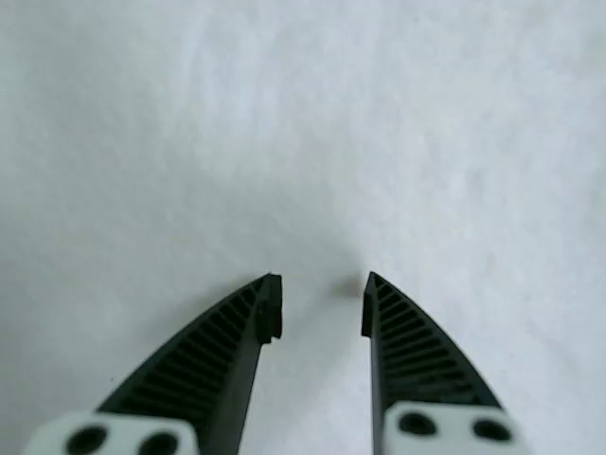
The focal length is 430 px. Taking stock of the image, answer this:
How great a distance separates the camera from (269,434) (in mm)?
137

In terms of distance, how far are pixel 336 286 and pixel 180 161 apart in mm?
60

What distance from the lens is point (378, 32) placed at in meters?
0.12

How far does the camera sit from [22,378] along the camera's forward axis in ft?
0.46

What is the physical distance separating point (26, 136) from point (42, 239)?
0.104ft

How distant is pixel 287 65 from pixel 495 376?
4.35 inches

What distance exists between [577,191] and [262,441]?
0.12 metres

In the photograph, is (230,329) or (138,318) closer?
(230,329)

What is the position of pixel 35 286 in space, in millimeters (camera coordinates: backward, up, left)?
(-137, -19, 86)

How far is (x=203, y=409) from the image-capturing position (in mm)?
83

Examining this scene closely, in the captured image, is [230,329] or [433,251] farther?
[433,251]

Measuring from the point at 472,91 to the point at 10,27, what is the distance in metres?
0.14

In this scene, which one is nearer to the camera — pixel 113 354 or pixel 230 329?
pixel 230 329

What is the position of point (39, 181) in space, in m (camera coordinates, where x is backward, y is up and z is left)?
(-0.133, 0.014, 0.082)

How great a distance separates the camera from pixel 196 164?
0.13 m

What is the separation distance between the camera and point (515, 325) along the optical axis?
0.13m

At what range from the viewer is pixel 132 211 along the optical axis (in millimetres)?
132

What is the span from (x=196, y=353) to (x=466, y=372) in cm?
5.8

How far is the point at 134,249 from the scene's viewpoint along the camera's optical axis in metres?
0.13

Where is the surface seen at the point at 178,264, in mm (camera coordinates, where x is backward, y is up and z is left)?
(-132, -12, 39)

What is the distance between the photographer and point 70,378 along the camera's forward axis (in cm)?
14.0
